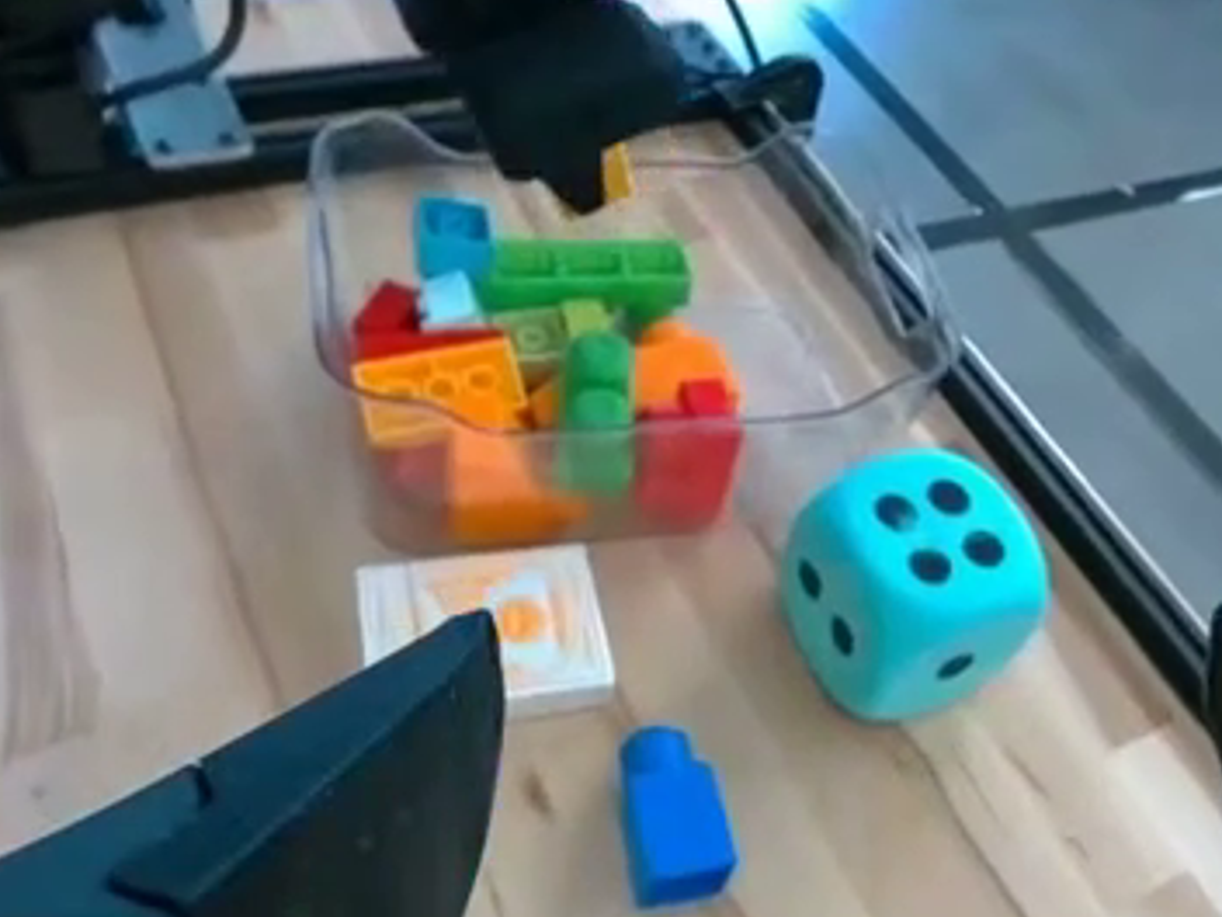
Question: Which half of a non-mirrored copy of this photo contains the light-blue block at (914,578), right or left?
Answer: right

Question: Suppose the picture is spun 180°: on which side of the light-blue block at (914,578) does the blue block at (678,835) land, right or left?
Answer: right

